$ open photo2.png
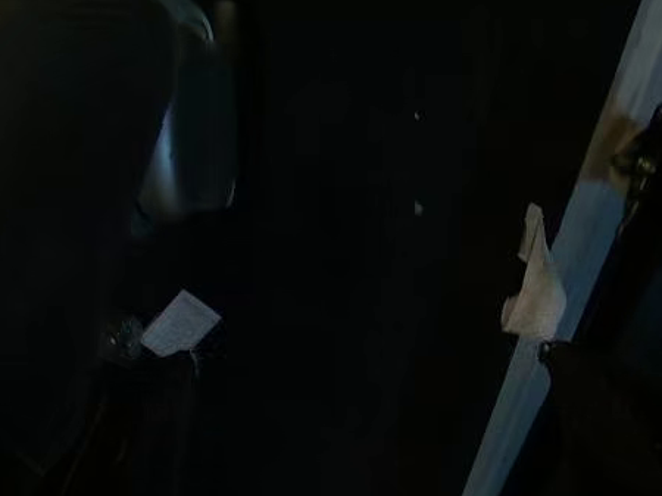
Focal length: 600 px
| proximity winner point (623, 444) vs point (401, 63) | point (623, 444) |
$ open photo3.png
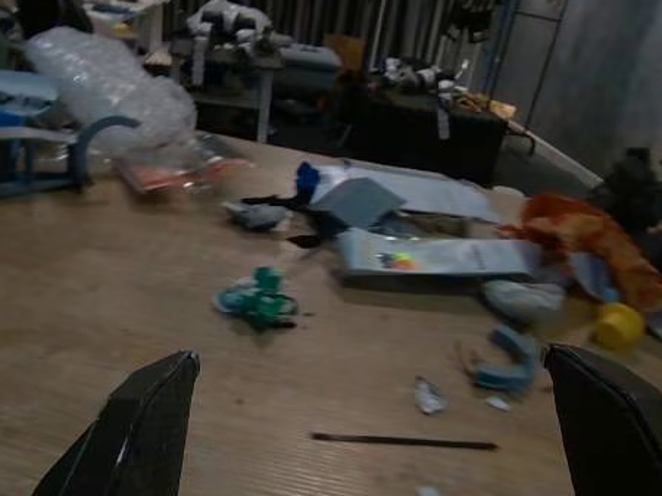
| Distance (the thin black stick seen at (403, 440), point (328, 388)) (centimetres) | 5 |
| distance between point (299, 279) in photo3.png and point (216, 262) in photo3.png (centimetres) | 6 |
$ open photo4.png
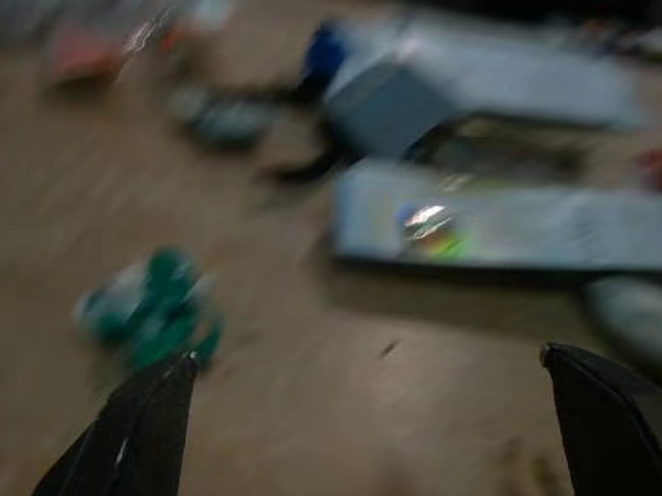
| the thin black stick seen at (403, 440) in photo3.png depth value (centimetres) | 30 |
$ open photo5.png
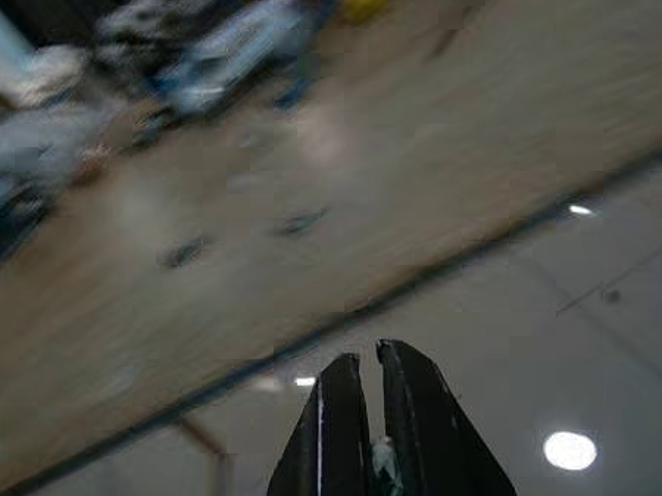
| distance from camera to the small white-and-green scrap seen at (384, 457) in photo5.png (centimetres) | 8 |
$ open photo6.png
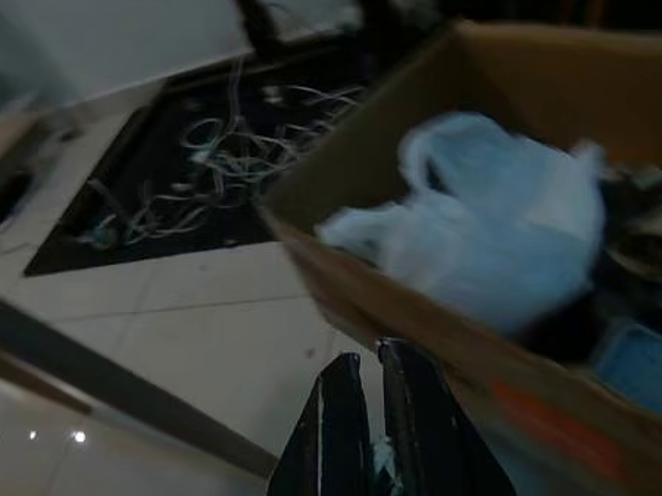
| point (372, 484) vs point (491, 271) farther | point (491, 271) |
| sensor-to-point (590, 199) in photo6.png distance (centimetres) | 48 |
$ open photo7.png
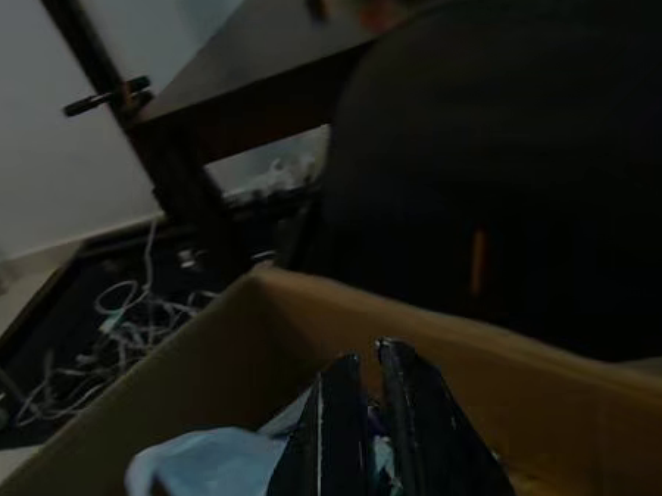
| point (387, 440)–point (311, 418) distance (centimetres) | 1 |
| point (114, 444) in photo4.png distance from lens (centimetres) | 8 |
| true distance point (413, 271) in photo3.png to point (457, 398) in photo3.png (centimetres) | 12 |
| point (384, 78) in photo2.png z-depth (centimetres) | 55 |
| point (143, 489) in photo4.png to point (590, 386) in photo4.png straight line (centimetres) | 7 |
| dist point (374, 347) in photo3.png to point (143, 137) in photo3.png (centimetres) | 32 |
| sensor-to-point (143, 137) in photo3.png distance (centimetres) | 57 |
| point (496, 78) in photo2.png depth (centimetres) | 56 |
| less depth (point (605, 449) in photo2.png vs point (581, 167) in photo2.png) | point (605, 449) in photo2.png |
